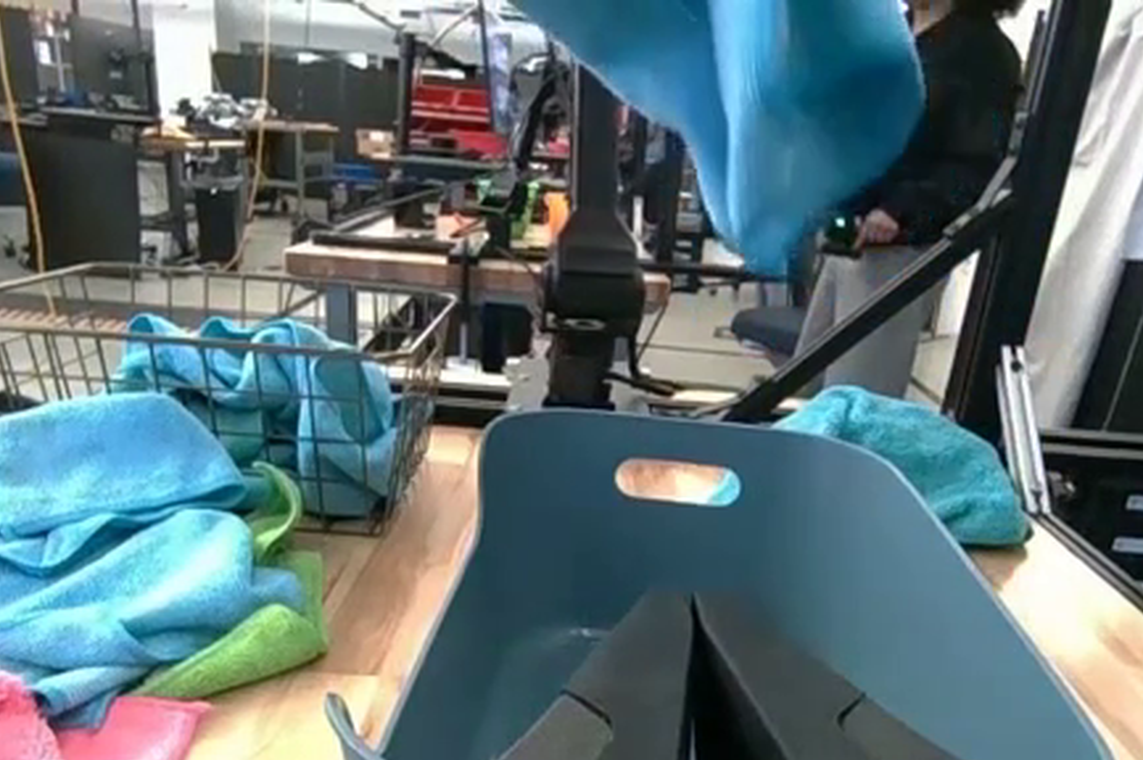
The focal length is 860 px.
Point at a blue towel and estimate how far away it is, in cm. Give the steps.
Position in the image: (938, 452)
Edge pixels: (820, 395), (1027, 526)
Span in the image = √((1027 − 820)² + (526 − 395)²) = 245 px
True span ≈ 17.4 cm
Depth = focal length × true span / span in the image = 860 × 17.4 / 245 = 61.1 cm
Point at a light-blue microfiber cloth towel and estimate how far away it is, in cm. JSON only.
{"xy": [51, 566], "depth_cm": 40.3}
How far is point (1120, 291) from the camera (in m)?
3.28
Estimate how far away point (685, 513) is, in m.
0.43
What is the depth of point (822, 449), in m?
0.41
